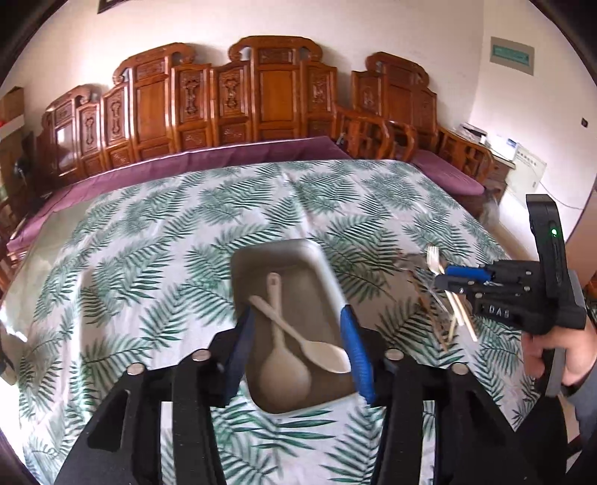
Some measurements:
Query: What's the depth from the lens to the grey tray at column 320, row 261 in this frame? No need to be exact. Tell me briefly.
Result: The depth is 12 inches.
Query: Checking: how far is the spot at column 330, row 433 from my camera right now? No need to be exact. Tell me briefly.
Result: About 7 inches from the camera.
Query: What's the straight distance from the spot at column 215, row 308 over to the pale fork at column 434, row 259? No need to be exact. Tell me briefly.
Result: My estimate is 14 inches.
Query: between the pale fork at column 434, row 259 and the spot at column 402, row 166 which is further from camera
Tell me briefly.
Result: The spot at column 402, row 166, by depth.
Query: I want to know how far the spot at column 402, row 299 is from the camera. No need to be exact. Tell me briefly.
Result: The depth is 12 inches.
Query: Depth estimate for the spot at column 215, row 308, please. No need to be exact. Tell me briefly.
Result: 11 inches or so.
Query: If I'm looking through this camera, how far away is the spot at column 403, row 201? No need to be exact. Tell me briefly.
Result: Somewhere near 20 inches.
